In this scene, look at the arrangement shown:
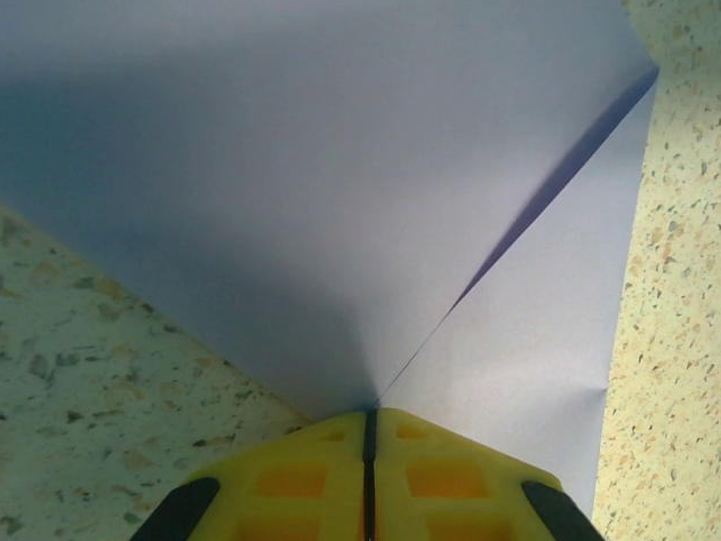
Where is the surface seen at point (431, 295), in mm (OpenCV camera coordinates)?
(14, 5, 89)

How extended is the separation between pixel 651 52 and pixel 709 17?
17 millimetres

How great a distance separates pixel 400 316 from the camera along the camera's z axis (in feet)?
0.286

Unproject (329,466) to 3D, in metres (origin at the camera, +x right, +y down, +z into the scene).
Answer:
(-0.005, 0.030, 0.067)

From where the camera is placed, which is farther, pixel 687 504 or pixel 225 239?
pixel 687 504

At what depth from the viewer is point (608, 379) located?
121 millimetres

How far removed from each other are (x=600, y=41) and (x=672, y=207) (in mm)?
49

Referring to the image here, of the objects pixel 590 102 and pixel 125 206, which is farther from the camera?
pixel 590 102

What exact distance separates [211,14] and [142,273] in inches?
1.51

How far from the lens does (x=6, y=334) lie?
6.2cm

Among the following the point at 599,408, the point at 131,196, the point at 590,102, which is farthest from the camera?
the point at 599,408

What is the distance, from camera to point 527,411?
4.34 inches

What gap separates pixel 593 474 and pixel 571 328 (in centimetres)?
5.4

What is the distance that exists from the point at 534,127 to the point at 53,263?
86 millimetres

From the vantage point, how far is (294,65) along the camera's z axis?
0.219ft

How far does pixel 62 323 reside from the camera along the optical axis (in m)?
0.065

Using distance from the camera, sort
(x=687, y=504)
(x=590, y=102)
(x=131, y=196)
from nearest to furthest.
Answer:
(x=131, y=196)
(x=590, y=102)
(x=687, y=504)

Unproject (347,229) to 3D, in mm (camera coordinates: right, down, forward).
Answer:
(-2, -7, 78)

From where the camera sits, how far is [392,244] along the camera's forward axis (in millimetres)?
82

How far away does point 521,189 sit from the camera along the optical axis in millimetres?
90

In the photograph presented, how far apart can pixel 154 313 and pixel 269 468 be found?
0.098 feet

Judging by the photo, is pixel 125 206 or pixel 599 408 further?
pixel 599 408

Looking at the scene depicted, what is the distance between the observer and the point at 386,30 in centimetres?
7.0
